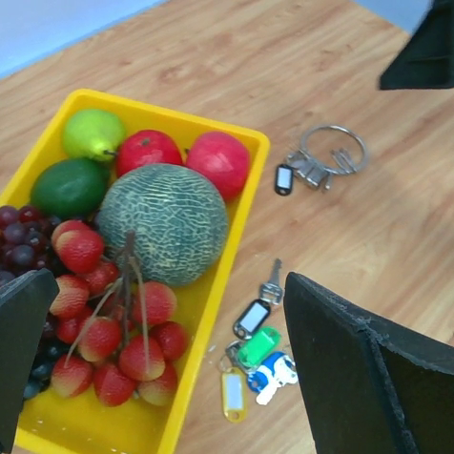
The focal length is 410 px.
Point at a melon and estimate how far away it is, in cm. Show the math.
Pixel: (164, 202)
Edges: (116, 181), (214, 261)
Size in the image = sqrt((214 - 116)**2 + (261 - 181)**2) = 127 px
Physical size ~ 11.3 cm
Depth = focal length * physical size / size in the image = 410 * 11.3 / 127 = 36.5 cm
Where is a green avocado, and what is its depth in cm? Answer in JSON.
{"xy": [69, 190], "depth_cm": 43.1}
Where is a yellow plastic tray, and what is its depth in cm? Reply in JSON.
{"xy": [69, 428], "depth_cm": 36.5}
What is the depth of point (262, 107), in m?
0.571
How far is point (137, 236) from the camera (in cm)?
34.5
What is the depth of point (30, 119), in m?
0.565
